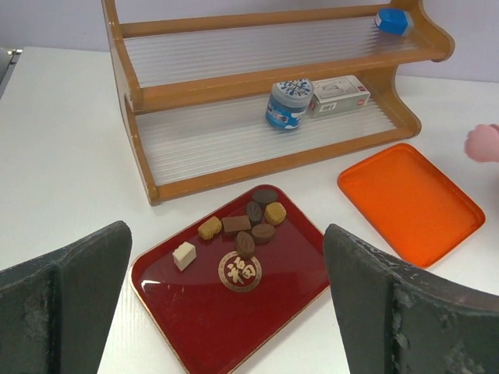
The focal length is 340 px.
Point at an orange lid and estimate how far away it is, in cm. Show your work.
Location: (425, 216)
Edge pixels: (371, 156), (453, 247)
Apparent size = sqrt((453 - 371)**2 + (247 - 156)**2) = 122 px
Physical size ~ 18.8 cm
Depth = focal length * physical size / apparent size = 340 * 18.8 / 122 = 52.4 cm
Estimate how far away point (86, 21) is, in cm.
59.0
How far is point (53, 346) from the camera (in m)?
0.09
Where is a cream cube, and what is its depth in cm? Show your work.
Location: (183, 253)
Edge pixels: (175, 263), (193, 245)
Apparent size = sqrt((193 - 175)**2 + (263 - 245)**2) = 25 px
Physical size ~ 3.0 cm
Depth = focal length * physical size / apparent size = 340 * 3.0 / 25 = 40.8 cm
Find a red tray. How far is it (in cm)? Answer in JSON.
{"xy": [216, 321], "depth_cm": 39.1}
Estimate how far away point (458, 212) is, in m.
0.54
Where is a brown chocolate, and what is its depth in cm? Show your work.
Location: (245, 247)
Edge pixels: (245, 231), (245, 259)
Apparent size = 259 - 231 = 28 px
Physical size ~ 3.5 cm
Depth = focal length * physical size / apparent size = 340 * 3.5 / 28 = 42.5 cm
